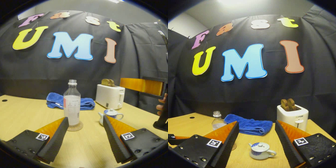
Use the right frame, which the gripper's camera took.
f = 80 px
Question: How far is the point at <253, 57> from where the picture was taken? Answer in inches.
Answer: about 22.2 in

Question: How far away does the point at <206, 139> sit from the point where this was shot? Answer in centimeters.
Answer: about 6.0 cm

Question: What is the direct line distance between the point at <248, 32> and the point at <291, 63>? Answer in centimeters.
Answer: about 52.6 cm

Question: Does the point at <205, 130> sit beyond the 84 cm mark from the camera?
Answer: no

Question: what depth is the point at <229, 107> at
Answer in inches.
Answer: about 22.9 in

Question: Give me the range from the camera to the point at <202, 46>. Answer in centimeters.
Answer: about 69.6 cm

